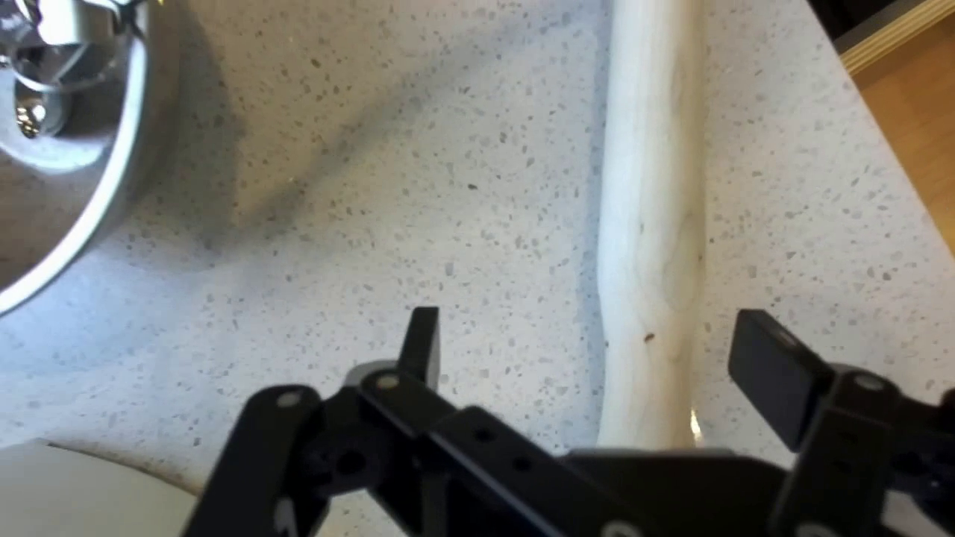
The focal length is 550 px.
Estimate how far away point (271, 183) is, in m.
0.235
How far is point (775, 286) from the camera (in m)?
0.225
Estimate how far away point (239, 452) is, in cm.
9.3
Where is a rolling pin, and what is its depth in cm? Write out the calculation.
Location: (651, 245)
Edges: (600, 224), (703, 224)
Size in pixels = 703 - 600 = 103 px
True size ≈ 3.6 cm
Distance = focal length · true size / size in pixels = 550 · 3.6 / 103 = 19.2 cm
